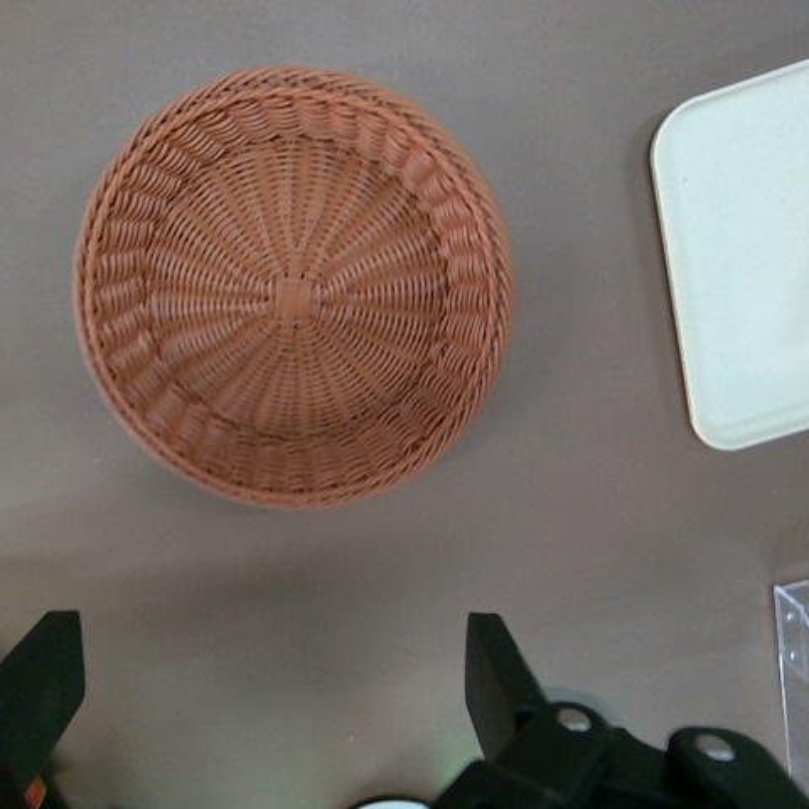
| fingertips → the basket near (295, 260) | 343 mm |
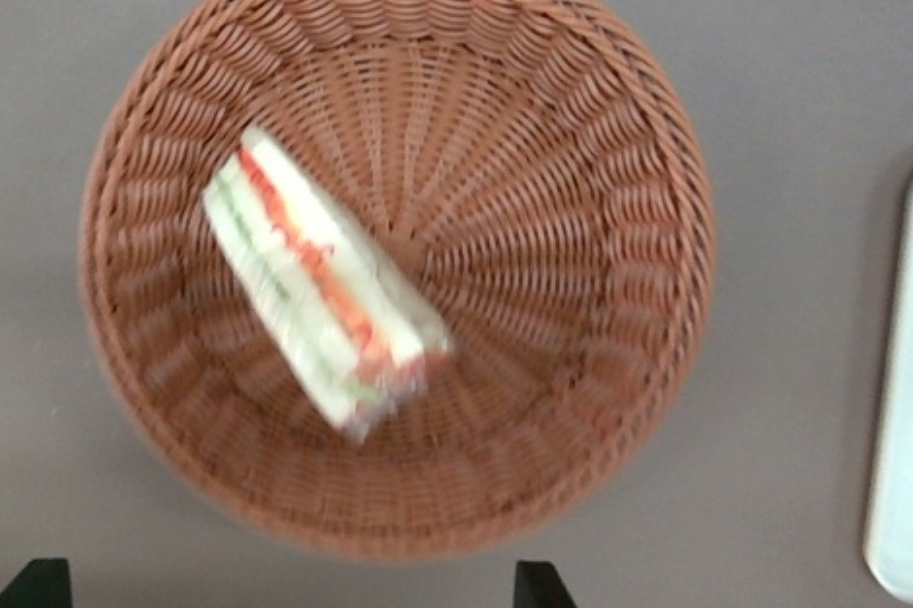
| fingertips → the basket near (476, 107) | 269 mm |
